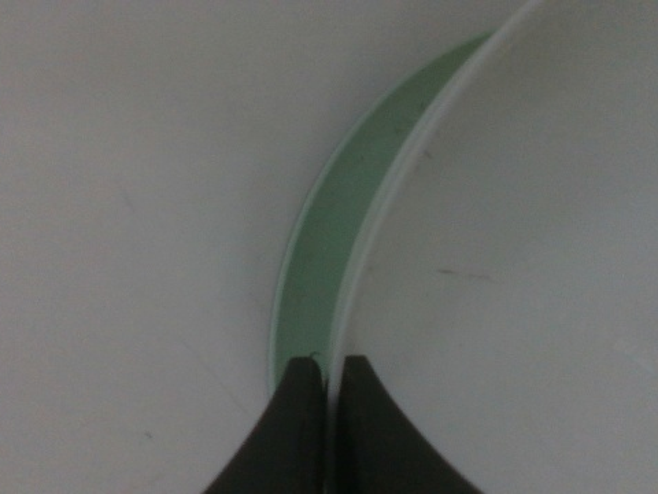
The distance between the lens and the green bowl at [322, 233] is 19 cm.
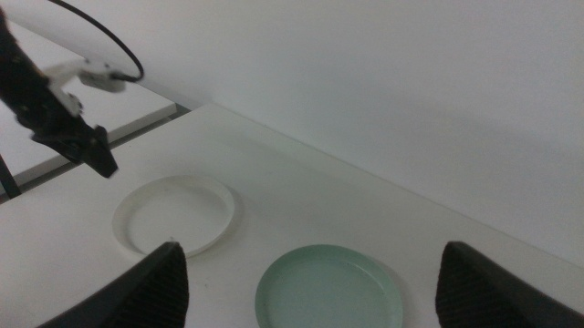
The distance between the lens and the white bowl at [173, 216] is 66 cm.
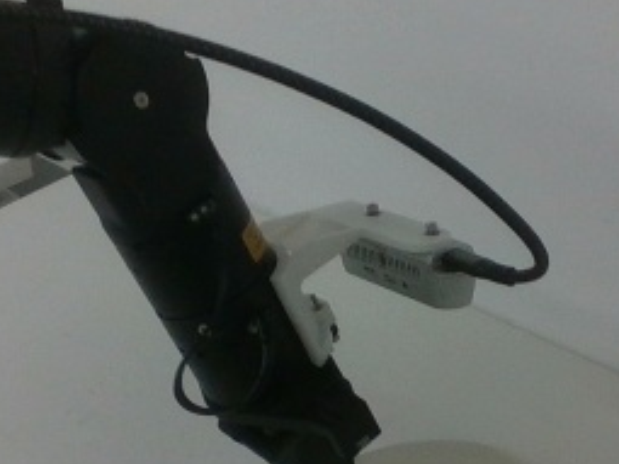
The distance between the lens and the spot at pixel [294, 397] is 46 cm.
